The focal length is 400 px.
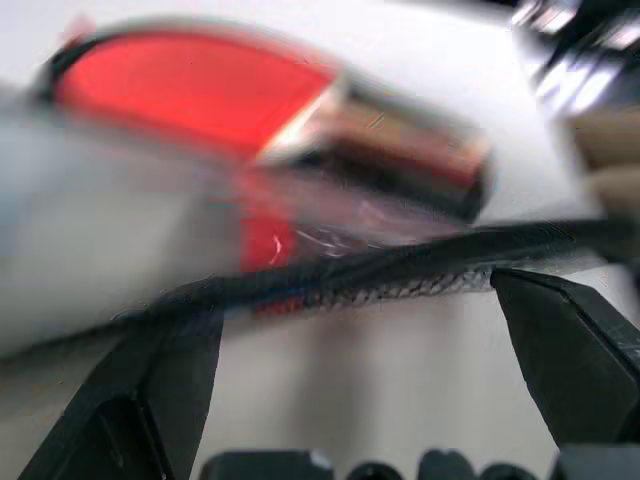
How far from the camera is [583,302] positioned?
0.243 ft

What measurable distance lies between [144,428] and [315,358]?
0.284 feet

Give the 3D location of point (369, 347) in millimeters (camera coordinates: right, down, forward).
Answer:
(19, 39, 150)

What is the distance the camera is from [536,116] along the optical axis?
12.40 inches

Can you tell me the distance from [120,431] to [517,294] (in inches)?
3.42

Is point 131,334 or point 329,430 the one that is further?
point 329,430

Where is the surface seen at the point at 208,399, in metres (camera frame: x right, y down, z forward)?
(-0.025, 0.035, 0.088)

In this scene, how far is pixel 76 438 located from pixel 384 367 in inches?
4.33

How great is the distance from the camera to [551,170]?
10.32 inches

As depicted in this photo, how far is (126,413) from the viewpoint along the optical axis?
60 millimetres

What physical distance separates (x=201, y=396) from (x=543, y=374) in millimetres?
72

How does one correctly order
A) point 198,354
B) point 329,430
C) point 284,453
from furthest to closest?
point 329,430
point 198,354
point 284,453

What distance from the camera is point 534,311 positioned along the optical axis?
8.6 cm

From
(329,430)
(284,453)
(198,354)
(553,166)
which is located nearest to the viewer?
(284,453)

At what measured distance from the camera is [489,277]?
0.346 ft

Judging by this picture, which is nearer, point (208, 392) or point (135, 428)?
point (135, 428)

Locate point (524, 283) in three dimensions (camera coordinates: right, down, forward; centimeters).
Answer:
(4.8, 0.9, 9.1)

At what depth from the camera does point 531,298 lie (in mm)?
88

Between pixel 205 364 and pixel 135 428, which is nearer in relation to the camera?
pixel 135 428

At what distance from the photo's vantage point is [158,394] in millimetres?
65

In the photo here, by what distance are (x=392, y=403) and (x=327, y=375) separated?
25 millimetres

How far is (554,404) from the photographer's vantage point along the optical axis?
0.077m
